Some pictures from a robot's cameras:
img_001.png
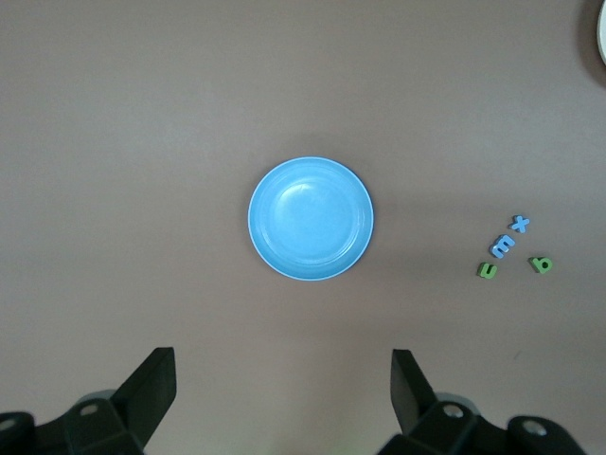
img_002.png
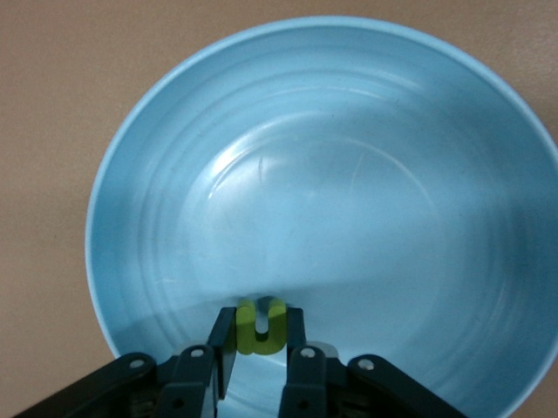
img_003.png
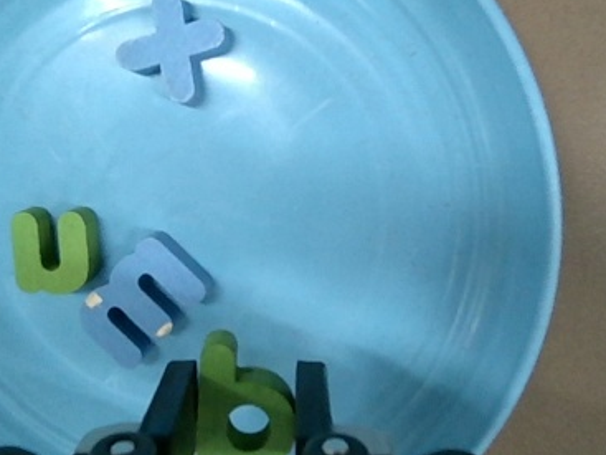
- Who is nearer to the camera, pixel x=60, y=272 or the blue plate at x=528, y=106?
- the blue plate at x=528, y=106
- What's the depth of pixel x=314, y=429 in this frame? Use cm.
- 13.0 cm
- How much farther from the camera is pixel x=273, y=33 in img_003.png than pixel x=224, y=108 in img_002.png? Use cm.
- 2.7 cm
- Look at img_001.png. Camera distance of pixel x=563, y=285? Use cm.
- 62.3 cm
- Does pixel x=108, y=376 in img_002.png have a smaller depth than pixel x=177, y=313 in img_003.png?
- yes
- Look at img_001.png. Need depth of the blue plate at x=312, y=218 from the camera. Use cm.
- 60.5 cm
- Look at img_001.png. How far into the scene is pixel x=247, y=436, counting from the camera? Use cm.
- 68.6 cm
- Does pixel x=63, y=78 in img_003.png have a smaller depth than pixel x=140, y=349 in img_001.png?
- yes
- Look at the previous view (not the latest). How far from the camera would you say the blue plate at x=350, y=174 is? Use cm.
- 14.9 cm
